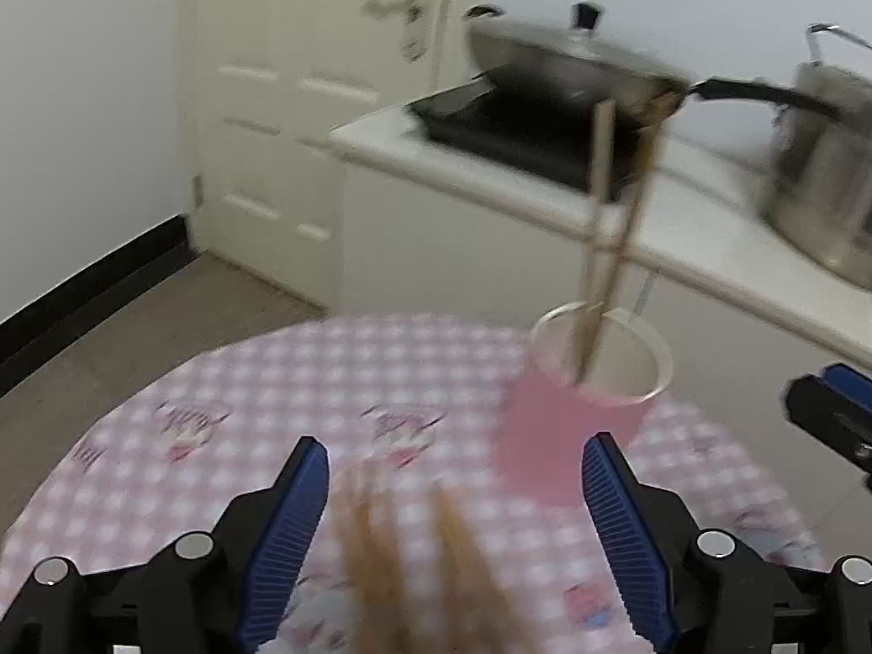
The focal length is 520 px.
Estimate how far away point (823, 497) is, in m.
0.50
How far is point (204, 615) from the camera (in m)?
0.06
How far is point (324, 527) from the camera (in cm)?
28.0
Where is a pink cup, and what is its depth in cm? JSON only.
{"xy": [552, 414], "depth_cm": 27.0}
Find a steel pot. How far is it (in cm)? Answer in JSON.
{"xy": [864, 182], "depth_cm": 43.8}
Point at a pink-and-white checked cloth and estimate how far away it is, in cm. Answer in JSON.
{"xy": [407, 391], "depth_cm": 37.7}
